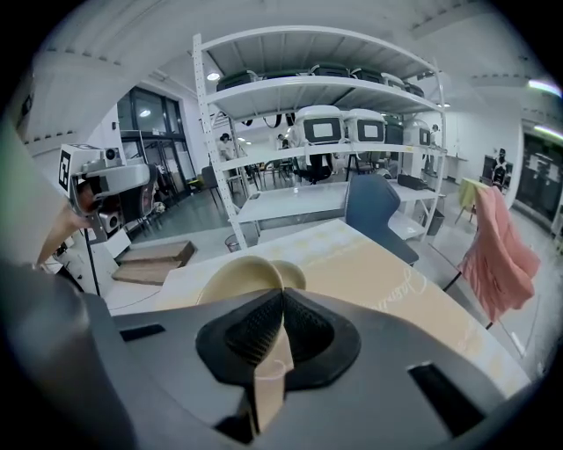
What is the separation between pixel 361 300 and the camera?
0.199 meters

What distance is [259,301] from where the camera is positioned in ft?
0.277

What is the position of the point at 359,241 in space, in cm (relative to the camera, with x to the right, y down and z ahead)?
(21.2, 5.2, 34.1)

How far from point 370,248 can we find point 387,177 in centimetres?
183.9

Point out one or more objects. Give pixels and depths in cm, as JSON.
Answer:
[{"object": "resting bowl", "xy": [290, 273], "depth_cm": 21.8}]

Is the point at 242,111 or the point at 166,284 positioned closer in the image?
the point at 166,284

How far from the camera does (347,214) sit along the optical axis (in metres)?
0.831

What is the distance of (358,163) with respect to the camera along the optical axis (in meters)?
1.671

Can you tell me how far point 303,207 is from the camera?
92.8cm

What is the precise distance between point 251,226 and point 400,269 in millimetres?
1606

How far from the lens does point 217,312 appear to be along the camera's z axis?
6.3cm

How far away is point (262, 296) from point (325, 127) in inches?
36.05

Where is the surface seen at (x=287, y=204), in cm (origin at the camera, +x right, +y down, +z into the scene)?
(2.5, -14.4, 101.6)

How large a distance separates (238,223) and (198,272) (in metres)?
0.627

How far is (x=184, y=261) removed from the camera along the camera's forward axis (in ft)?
4.766

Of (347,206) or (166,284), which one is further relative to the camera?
(347,206)

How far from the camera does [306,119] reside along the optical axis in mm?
662

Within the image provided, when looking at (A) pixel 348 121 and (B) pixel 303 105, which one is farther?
(B) pixel 303 105
